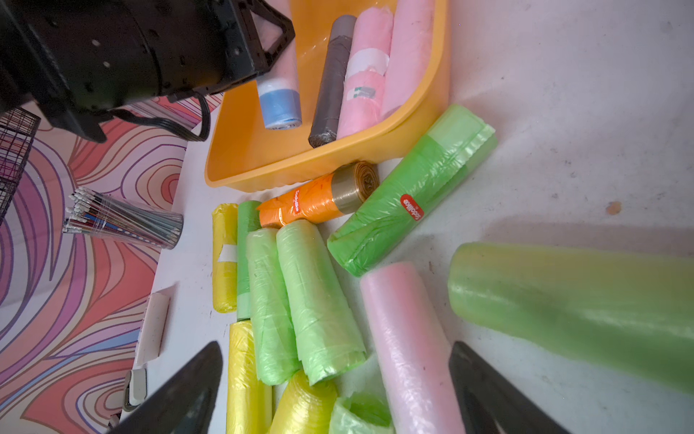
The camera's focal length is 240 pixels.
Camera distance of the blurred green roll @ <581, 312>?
117 millimetres.
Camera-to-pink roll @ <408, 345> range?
157 millimetres.
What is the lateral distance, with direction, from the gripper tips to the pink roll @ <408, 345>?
Right by 47 millimetres.
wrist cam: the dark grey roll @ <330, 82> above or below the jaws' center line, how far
Up by 92 millimetres.
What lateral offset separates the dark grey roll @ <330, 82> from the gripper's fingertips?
Left by 8 millimetres.
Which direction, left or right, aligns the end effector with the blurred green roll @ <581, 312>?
Right.
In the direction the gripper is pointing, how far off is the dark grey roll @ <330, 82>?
256 millimetres.
